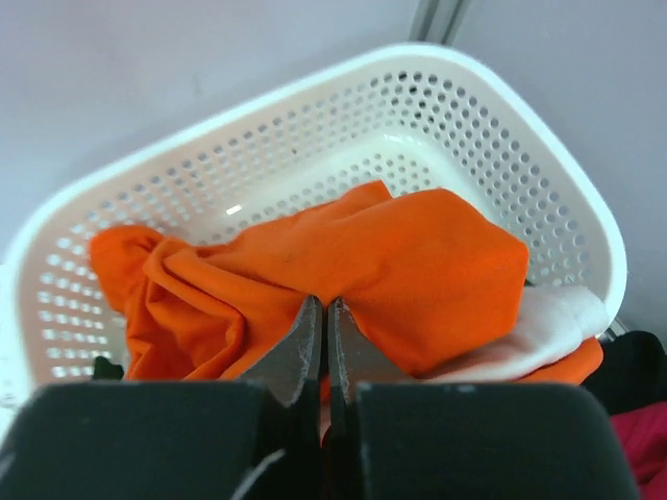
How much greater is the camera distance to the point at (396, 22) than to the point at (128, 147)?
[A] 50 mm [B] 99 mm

[A]

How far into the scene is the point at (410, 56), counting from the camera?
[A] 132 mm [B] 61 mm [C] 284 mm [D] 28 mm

[C]

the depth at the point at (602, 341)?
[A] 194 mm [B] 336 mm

[B]

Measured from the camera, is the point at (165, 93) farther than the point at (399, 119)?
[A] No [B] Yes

[A]

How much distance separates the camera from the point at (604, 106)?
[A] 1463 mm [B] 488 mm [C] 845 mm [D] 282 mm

[D]

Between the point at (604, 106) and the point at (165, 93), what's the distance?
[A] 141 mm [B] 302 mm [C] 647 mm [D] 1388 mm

[B]

